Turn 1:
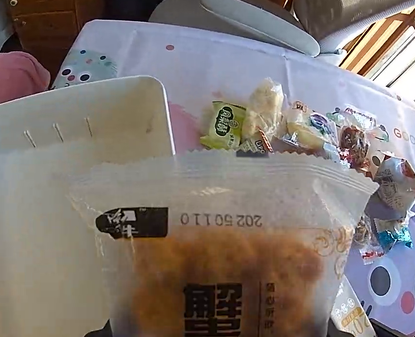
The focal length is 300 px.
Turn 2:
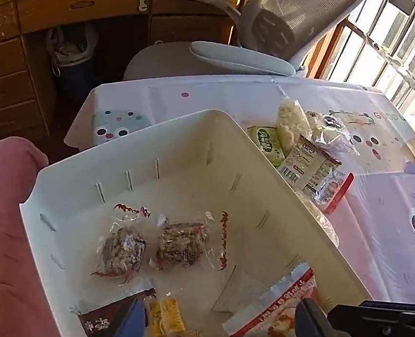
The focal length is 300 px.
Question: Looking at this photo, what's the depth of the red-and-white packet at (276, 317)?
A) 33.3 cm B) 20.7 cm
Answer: B

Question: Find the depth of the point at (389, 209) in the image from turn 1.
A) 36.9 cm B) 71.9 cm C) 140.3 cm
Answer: A

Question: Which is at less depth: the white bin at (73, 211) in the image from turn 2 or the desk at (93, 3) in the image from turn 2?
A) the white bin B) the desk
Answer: A

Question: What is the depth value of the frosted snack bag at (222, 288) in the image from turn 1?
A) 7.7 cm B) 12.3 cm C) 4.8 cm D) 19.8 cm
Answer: A

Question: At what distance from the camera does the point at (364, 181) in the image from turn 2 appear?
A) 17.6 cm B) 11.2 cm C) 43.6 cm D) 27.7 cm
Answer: C

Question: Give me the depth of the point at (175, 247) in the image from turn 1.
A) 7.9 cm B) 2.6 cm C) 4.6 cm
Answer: A

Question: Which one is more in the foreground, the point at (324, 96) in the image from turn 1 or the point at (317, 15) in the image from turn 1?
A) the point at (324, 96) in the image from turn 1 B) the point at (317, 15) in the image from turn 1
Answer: A

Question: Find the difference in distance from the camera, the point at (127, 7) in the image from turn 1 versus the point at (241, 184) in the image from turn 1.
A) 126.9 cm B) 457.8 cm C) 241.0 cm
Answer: A

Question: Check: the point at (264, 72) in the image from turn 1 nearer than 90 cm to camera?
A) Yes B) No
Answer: A

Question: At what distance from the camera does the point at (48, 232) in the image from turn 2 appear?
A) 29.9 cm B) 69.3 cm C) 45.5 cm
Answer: A

